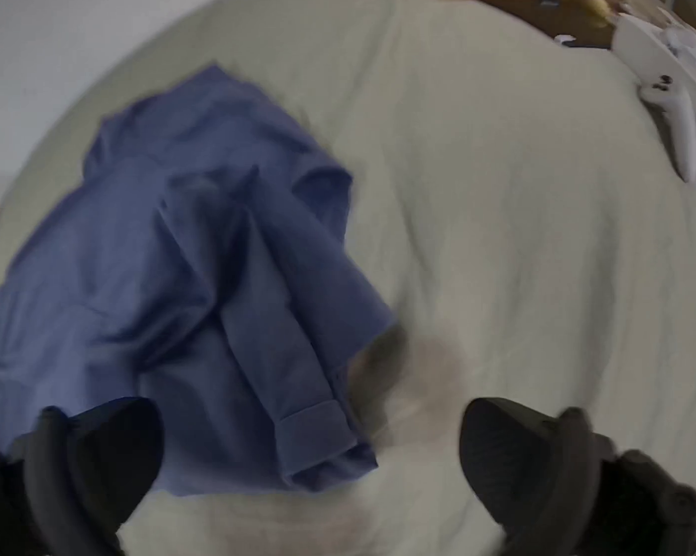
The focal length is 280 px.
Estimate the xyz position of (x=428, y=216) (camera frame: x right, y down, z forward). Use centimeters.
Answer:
(4.0, -3.0, 13.5)

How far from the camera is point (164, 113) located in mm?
201

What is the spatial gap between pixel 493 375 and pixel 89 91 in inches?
33.82

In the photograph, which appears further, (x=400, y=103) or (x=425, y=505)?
(x=400, y=103)

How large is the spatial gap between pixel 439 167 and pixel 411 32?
6.68 inches

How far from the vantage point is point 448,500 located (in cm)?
9.4

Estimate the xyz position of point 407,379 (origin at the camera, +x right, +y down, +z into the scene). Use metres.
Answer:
(0.026, 0.042, 0.114)

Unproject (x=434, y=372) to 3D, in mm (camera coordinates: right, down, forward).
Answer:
(37, 40, 113)

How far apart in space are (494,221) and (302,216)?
3.78 inches

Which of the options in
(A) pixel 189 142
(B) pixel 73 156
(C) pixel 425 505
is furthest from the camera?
(B) pixel 73 156

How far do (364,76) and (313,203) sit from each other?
0.387ft

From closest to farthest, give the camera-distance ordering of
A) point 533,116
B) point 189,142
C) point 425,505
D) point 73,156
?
point 425,505, point 533,116, point 189,142, point 73,156

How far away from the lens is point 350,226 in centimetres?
13.9

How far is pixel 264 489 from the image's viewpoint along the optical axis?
0.099m

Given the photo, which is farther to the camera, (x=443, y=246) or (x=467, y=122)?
(x=467, y=122)

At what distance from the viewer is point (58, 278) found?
155mm

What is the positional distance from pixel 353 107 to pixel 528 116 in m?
0.120

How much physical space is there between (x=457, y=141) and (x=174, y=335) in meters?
0.187

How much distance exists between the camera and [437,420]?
0.107m

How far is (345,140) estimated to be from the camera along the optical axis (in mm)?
157

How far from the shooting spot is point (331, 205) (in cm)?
14.3

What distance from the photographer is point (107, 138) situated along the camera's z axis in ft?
0.664

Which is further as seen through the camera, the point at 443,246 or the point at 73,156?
the point at 73,156
